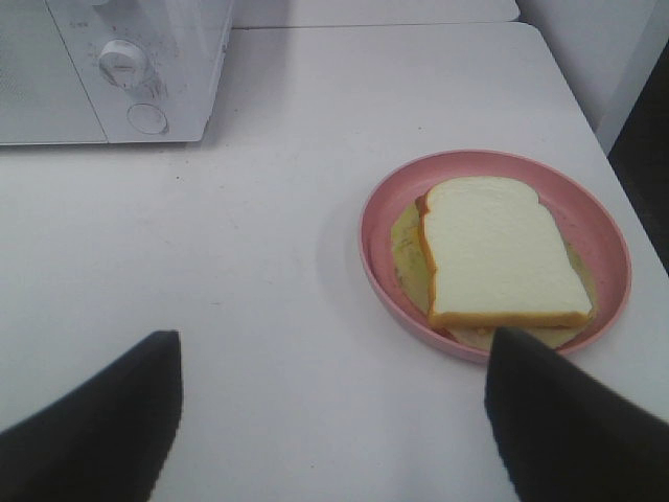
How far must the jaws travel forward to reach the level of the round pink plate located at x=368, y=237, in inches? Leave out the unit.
12.0
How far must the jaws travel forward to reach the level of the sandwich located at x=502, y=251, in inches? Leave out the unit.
9.9
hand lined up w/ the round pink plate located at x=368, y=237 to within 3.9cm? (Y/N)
N.
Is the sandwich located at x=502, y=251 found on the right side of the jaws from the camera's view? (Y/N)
Y.
